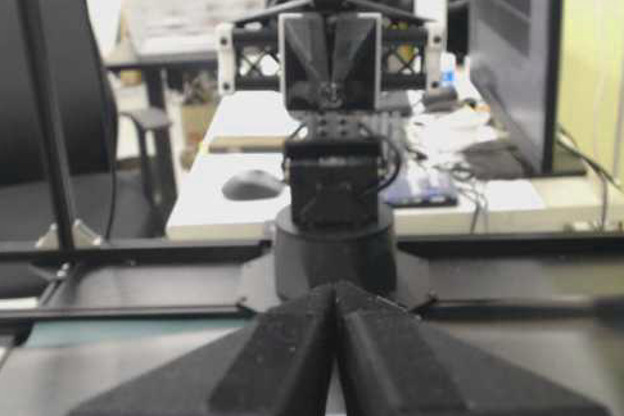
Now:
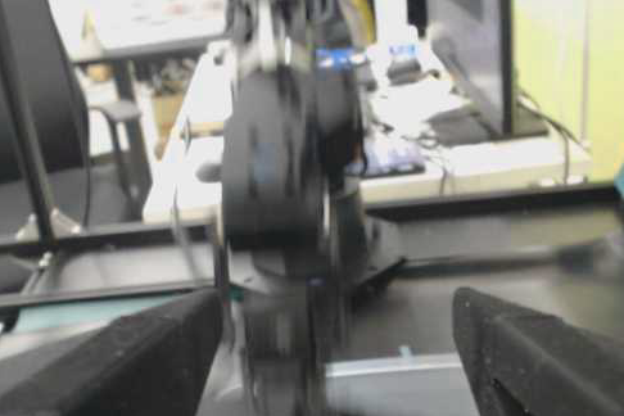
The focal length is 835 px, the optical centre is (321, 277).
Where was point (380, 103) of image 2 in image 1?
[414, 130]
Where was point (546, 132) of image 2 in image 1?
[584, 173]
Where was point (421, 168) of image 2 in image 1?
[454, 201]
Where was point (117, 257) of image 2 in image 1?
[137, 273]
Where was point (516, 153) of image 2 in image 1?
[553, 192]
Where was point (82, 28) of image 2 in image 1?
[117, 33]
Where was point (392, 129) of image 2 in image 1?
[425, 157]
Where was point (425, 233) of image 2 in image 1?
[457, 271]
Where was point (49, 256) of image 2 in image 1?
[67, 267]
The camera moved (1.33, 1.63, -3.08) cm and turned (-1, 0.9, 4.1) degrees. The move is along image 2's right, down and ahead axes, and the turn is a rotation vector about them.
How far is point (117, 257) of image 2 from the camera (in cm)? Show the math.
In image 1: (137, 273)
Lens distortion: small
Without the rotation = (137, 273) rotated by (1, -0.9, -4.1) degrees = (123, 272)
Shift in y = 272 - 257 = 15 px
Pixels from centre = 272 - 277 = -5 px
Depth = (focal length * move down - pixels from centre * move ahead) / shift = (835 * 1.63 - (-5) * (-3.08)) / 15 = (1361.05 - 15.4) / 15 = 1345.65 / 15 = 89.7 cm
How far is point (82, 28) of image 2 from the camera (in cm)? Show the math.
In image 1: (117, 33)
Lens distortion: small
Without the rotation = (117, 33) rotated by (1, -0.9, -4.1) degrees = (84, 32)
Shift in y = 32 - 28 = 4 px, too small to triangulate
Depth by eye ~ 218.7 cm
